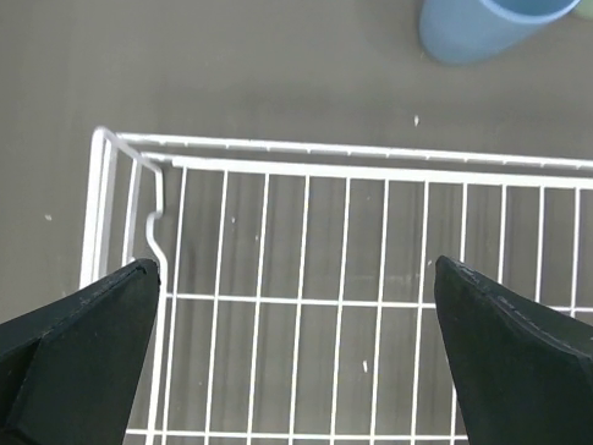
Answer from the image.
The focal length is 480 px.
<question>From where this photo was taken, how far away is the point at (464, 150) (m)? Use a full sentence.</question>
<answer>Measured from the camera, the point at (464, 150) is 0.362 m away.</answer>
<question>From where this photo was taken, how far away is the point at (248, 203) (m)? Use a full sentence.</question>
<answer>Measured from the camera, the point at (248, 203) is 0.347 m away.</answer>
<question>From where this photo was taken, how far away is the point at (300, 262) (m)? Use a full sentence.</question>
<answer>Measured from the camera, the point at (300, 262) is 0.349 m away.</answer>
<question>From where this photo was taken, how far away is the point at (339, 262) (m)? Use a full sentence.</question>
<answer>Measured from the camera, the point at (339, 262) is 0.351 m away.</answer>
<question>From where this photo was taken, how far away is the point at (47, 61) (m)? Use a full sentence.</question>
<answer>Measured from the camera, the point at (47, 61) is 0.337 m away.</answer>
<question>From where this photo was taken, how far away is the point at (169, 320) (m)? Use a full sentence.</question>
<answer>Measured from the camera, the point at (169, 320) is 0.339 m away.</answer>
